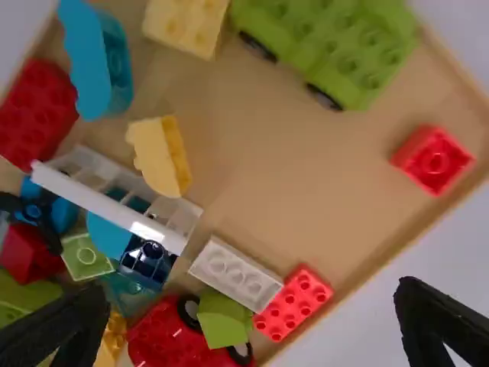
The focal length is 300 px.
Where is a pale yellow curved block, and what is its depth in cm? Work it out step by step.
Location: (161, 154)
Opposite edges: (148, 119), (171, 197)
Span in pixels = sqrt((171 - 148)^2 + (197 - 119)^2) = 81 px
Actual span ≈ 4.7 cm
Distance from the camera = focal length * actual span / span in pixels = 300 * 4.7 / 81 = 17.4 cm
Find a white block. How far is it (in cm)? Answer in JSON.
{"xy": [236, 273], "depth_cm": 21.0}
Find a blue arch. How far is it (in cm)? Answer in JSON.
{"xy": [98, 60], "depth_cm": 15.6}
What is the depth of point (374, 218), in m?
0.210
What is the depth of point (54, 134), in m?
0.186
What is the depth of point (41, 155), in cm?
19.0
